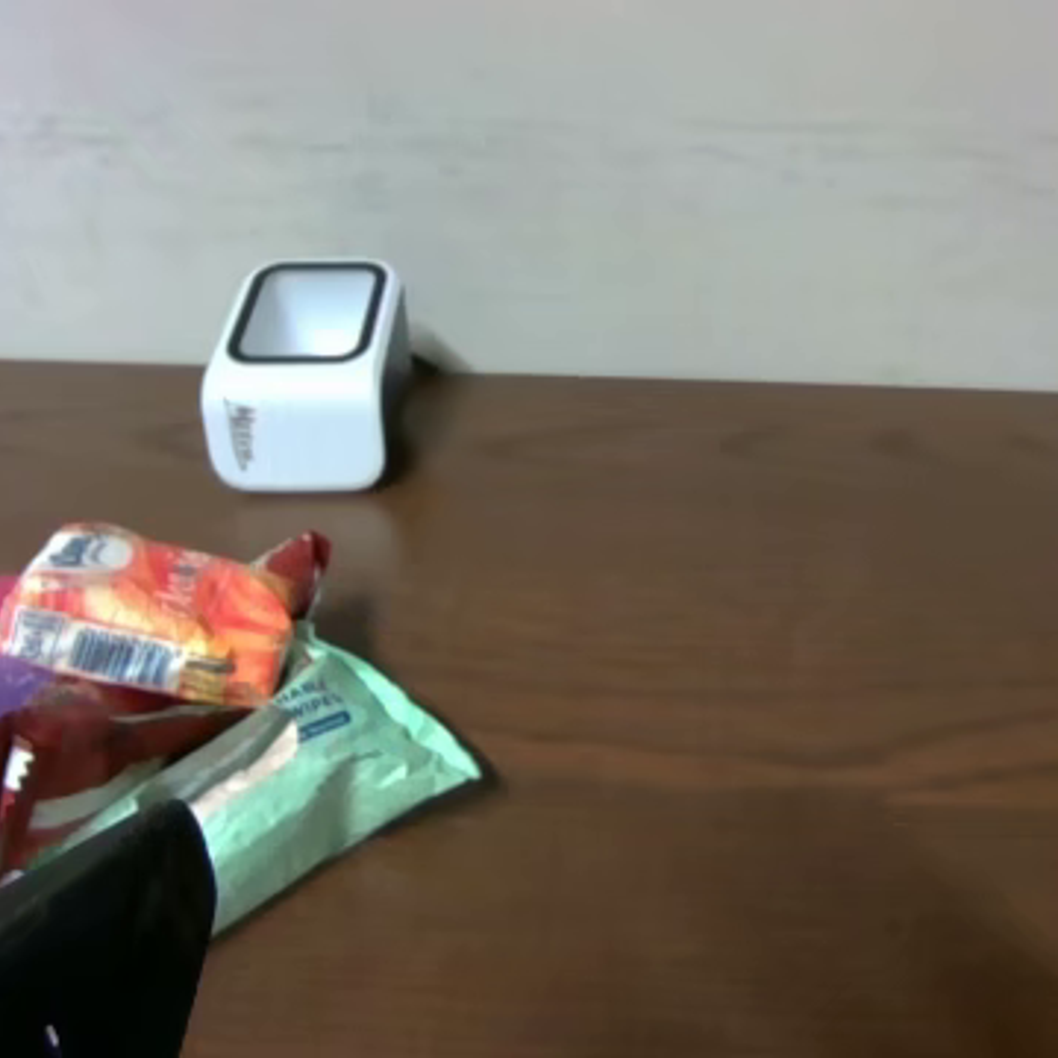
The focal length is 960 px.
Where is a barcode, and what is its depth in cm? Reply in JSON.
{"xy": [127, 659], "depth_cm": 25.9}
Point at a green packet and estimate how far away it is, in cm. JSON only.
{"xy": [336, 759], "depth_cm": 27.5}
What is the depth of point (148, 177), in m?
0.56
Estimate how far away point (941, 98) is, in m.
0.52
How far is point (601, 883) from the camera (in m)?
0.28
